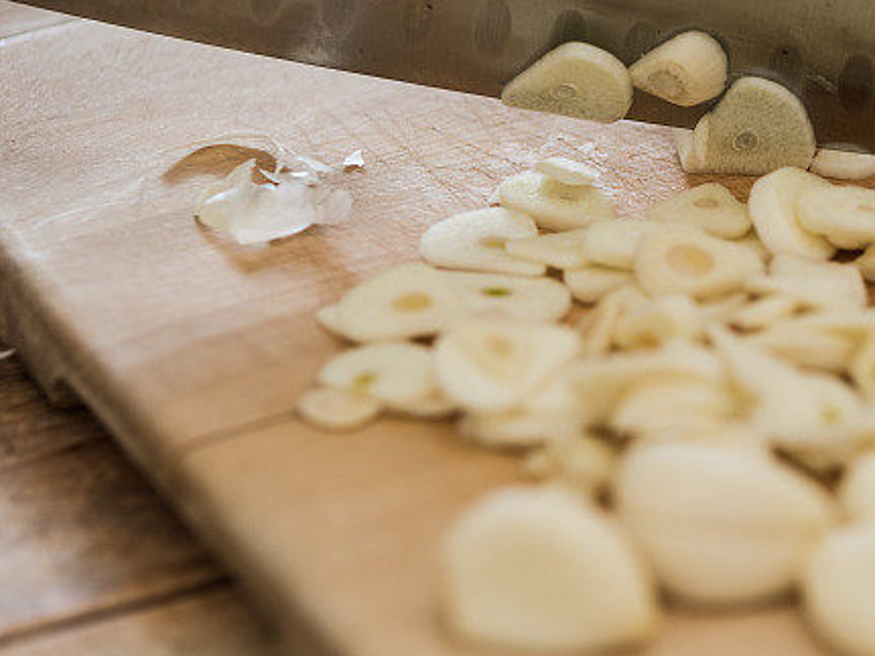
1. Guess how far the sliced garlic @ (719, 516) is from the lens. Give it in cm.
It's about 31.6 cm away.
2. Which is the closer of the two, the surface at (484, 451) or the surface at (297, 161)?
The surface at (484, 451) is closest.
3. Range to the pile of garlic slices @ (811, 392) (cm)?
The depth is 34.3 cm.
